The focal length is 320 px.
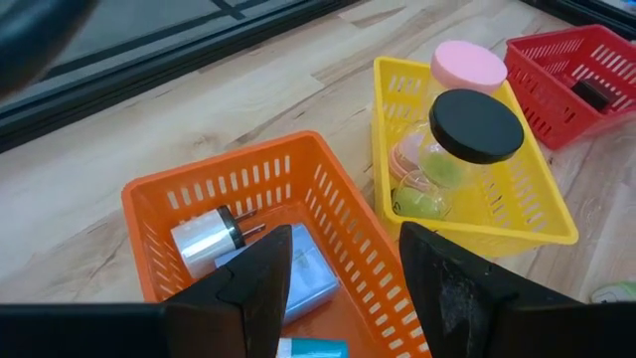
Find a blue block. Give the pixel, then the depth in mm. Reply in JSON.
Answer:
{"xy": [302, 275], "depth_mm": 175}

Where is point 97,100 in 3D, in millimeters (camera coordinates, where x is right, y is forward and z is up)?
(-180, 258, 66)

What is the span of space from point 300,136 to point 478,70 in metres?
0.110

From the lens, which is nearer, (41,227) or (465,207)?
(41,227)

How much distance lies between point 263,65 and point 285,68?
2.2cm

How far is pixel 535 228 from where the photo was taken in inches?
8.06

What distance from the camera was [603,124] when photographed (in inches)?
11.14

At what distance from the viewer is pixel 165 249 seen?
0.179m

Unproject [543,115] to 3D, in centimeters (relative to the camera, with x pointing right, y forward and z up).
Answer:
(20.8, 29.8, 6.2)

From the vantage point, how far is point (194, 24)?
1862mm

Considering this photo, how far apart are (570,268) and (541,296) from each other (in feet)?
0.754

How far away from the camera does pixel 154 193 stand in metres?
0.170

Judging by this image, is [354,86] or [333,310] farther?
[354,86]

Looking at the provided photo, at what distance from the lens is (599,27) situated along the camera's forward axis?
0.352 m

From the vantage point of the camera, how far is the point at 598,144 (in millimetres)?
322

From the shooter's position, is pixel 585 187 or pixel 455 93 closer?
pixel 455 93

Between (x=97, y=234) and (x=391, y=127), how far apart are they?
0.239 meters

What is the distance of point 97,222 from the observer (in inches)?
8.18
